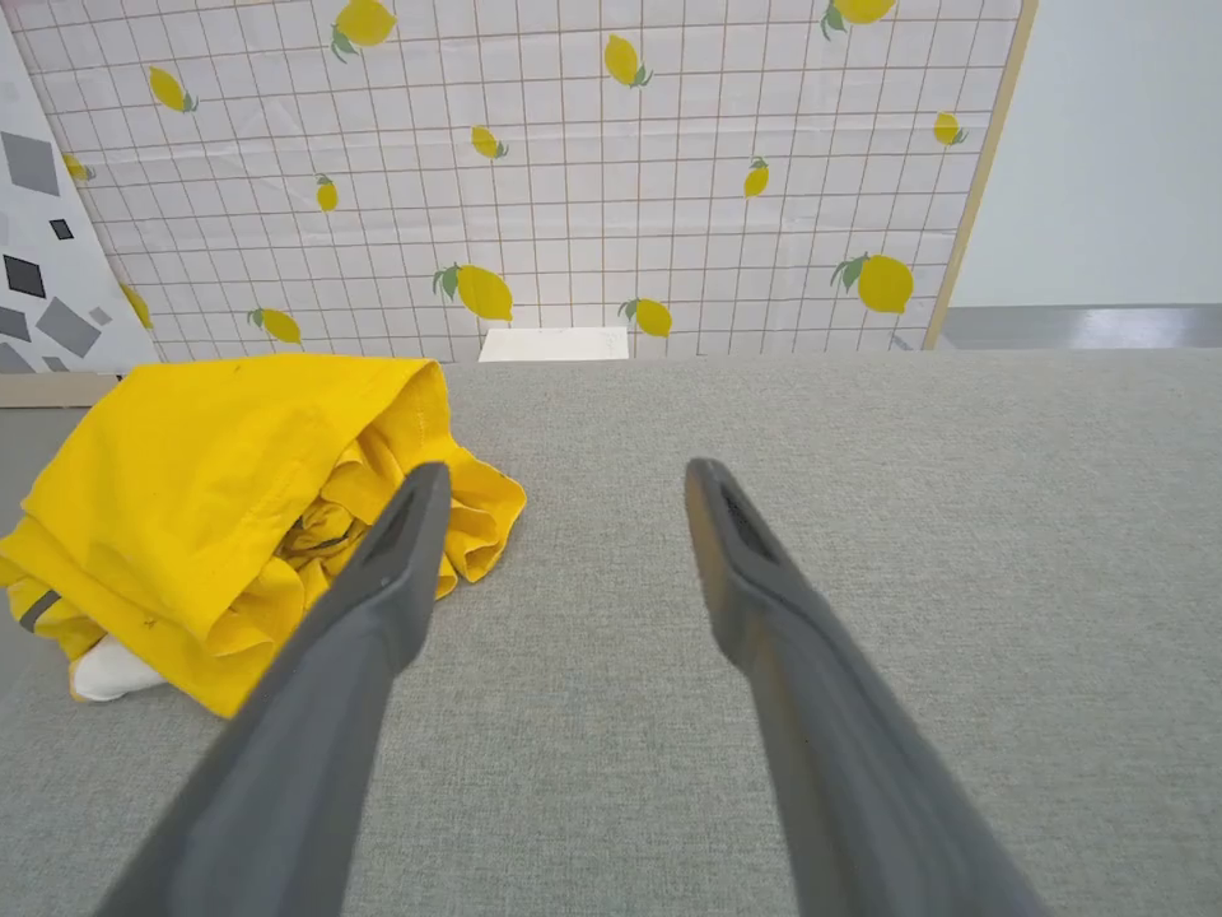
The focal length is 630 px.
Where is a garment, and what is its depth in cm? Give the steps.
Location: (214, 488)
Endpoints: (25, 628), (446, 398)
Span in pixels = sqrt((446 - 25)^2 + (628 - 398)^2) = 480 px
Physical span ≈ 20.1 cm
Distance = focal length * physical span / span in pixels = 630 * 20.1 / 480 = 26.4 cm
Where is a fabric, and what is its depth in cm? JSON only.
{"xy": [1062, 517], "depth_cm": 29.5}
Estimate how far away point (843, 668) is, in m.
0.083
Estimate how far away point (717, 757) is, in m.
0.220
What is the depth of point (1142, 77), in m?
0.876
